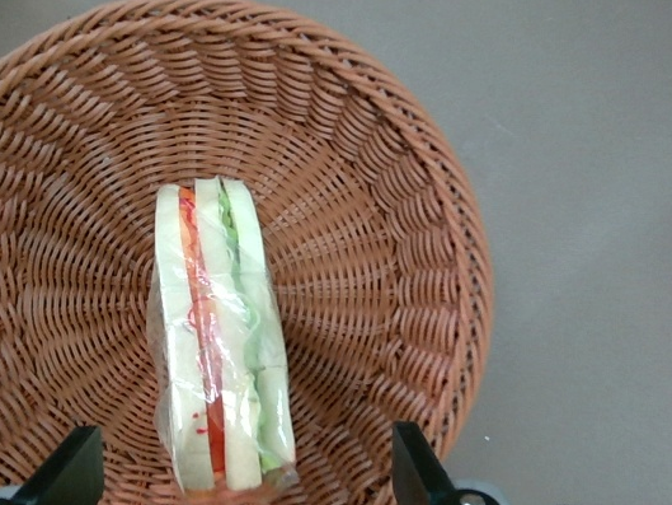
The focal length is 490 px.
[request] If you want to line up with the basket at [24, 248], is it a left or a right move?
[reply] left
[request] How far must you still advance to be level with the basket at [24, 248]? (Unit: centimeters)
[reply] 12.8
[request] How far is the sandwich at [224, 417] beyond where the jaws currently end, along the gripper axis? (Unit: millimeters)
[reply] 17
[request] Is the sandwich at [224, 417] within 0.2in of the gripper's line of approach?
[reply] no
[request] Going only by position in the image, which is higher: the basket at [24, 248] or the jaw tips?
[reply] the basket at [24, 248]
